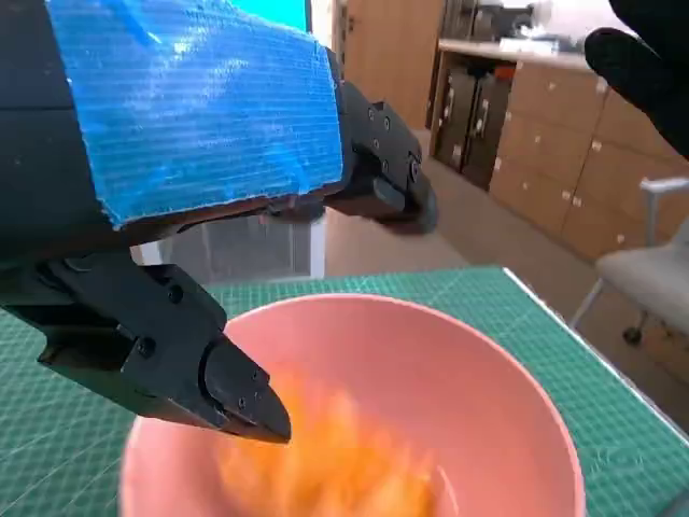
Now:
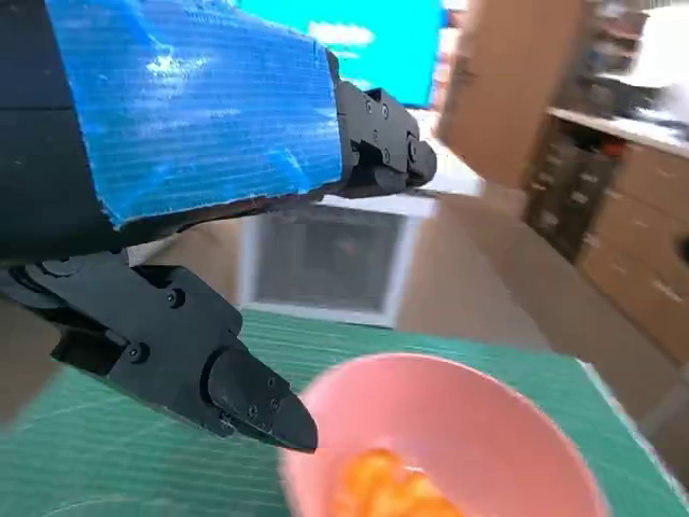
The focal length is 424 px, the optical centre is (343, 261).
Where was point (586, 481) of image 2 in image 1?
[528, 390]
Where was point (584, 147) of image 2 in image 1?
[475, 75]
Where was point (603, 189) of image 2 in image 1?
[504, 113]
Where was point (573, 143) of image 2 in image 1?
[463, 73]
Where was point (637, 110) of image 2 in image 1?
[521, 31]
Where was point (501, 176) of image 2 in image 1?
[404, 119]
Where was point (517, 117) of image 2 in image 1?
[408, 57]
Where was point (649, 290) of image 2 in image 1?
[555, 200]
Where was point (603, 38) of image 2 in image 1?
out of view
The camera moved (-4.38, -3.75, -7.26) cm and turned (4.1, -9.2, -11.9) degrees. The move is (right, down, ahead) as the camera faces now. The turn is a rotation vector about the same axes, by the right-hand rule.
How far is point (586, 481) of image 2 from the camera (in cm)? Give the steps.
Match in image 1: (528, 390)
Lens distortion: small
With the camera's turn undone = (528, 390) rotated by (-4.1, 9.2, 11.9) degrees = (584, 484)
Shift in y = 484 - 481 = 3 px, too small to triangulate
Depth: about 26.8 cm
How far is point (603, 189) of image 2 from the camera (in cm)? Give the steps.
Match in image 1: (504, 113)
Lens distortion: small
With the camera's turn undone = (504, 113) rotated by (-4.1, 9.2, 11.9) degrees = (610, 181)
Shift in y = 181 - 189 = -8 px, too small to triangulate
Depth: about 253.4 cm
